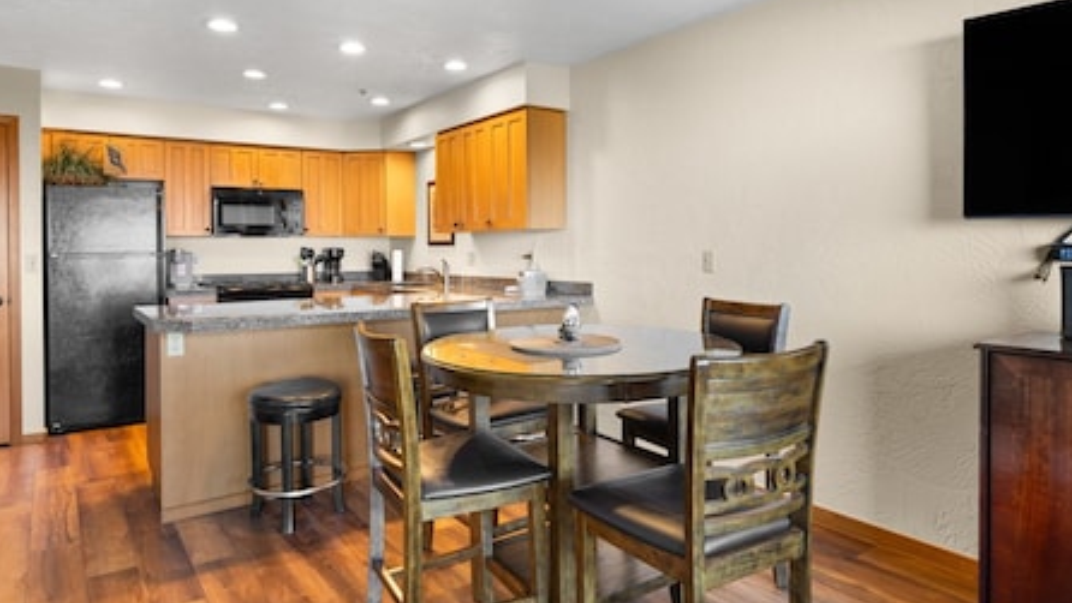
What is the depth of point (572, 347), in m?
2.213
